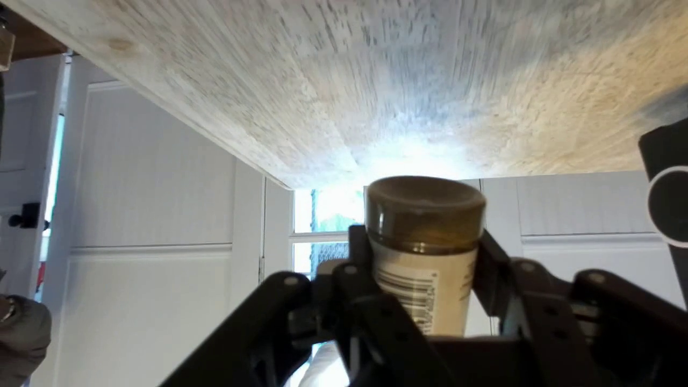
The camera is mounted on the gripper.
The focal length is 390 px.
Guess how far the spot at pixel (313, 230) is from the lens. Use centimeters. 159.3
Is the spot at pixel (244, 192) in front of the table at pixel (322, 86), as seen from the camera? no
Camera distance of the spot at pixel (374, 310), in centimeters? 9.6
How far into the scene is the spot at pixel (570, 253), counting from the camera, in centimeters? 127.5
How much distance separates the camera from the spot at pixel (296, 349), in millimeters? 118
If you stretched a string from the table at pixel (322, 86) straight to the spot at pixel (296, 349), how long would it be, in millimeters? 153
